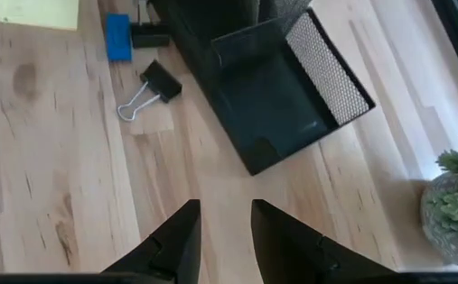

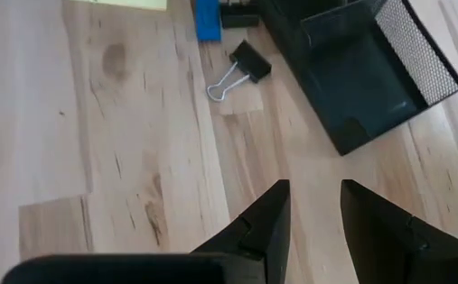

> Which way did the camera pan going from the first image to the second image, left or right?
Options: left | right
left
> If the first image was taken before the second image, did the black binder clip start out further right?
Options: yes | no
no
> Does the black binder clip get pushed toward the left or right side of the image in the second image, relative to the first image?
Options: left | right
right
